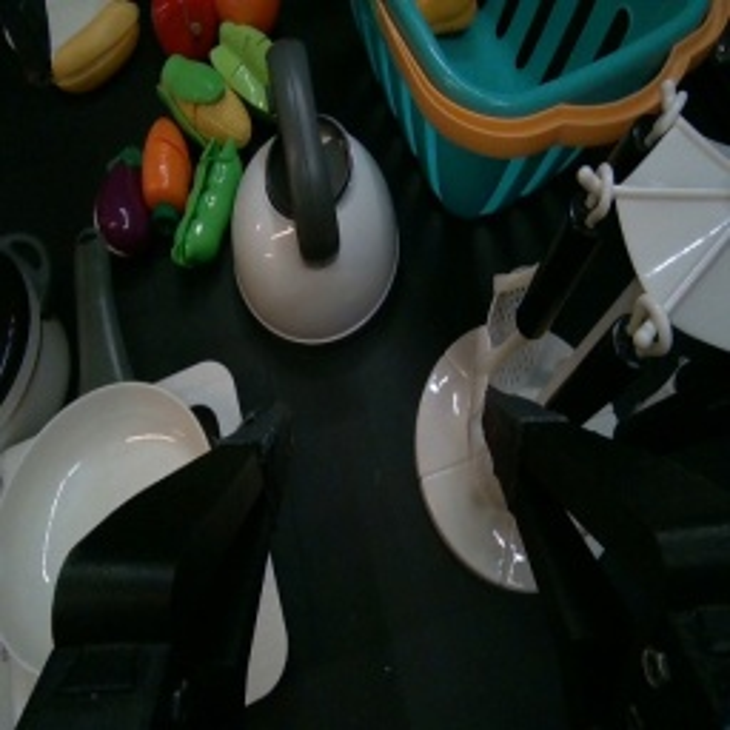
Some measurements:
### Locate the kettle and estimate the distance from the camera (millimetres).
(309, 240), 248 mm

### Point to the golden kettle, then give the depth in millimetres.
There isn't a golden kettle in this view.

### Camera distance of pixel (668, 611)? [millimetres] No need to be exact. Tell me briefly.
Estimated at 71 mm.

